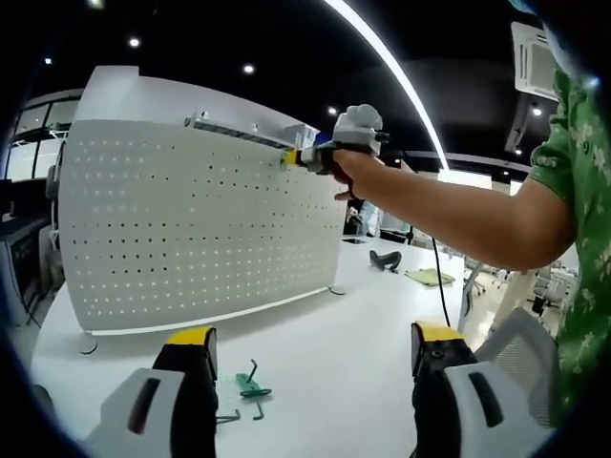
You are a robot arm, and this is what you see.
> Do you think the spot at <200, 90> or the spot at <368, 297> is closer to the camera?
The spot at <368, 297>.
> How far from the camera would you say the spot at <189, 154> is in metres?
About 0.276 m.
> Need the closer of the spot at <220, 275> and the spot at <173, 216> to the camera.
The spot at <173, 216>.
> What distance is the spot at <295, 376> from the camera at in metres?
About 0.260 m.
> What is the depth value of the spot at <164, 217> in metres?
About 0.269 m.
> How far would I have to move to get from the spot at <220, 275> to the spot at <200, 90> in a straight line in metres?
About 2.935 m.
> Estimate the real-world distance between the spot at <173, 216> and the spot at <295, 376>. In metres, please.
About 0.327 m.
